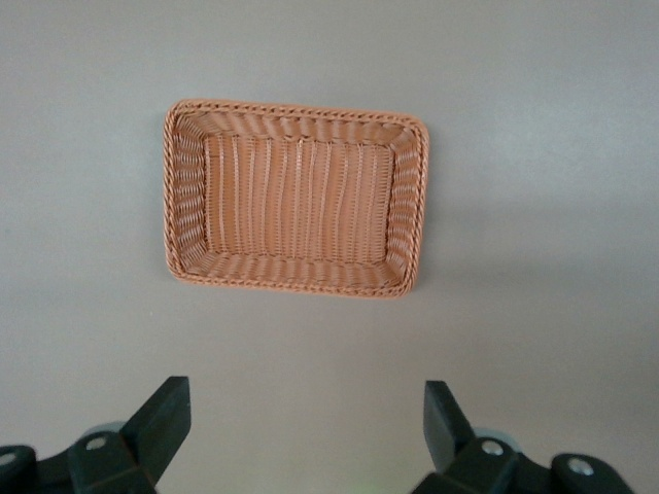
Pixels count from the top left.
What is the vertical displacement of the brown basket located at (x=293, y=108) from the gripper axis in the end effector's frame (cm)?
Nudge it 21cm up.
